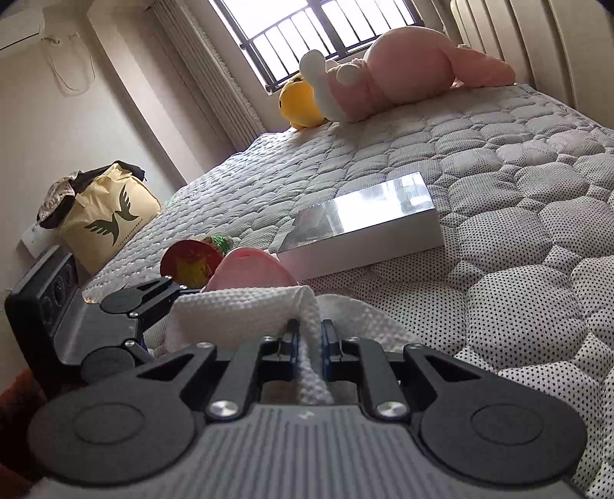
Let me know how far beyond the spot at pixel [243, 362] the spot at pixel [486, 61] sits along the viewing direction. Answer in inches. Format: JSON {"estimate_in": 14.2}
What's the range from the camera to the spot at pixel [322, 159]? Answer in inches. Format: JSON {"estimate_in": 21.8}
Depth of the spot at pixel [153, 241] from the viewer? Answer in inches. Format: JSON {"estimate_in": 32.4}
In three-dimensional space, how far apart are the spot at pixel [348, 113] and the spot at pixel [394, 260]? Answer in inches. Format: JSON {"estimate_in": 22.6}
